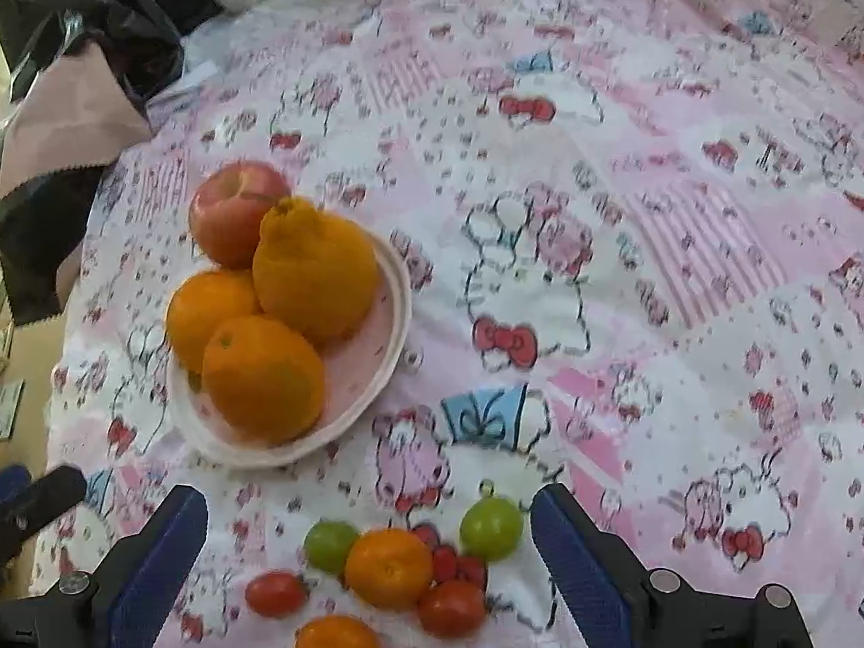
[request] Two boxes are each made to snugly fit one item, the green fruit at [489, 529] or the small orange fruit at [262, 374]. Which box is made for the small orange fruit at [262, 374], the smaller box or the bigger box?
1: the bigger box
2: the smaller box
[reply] 1
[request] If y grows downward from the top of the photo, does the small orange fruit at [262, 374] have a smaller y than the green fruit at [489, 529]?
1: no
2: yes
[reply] 2
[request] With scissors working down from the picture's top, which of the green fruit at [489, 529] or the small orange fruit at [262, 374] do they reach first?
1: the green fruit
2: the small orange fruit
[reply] 2
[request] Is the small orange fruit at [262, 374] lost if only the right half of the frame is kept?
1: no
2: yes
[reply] 2
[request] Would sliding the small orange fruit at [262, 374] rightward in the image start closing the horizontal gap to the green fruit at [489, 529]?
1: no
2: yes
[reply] 2
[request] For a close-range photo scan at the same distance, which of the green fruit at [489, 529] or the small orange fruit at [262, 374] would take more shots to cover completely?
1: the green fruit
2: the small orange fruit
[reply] 2
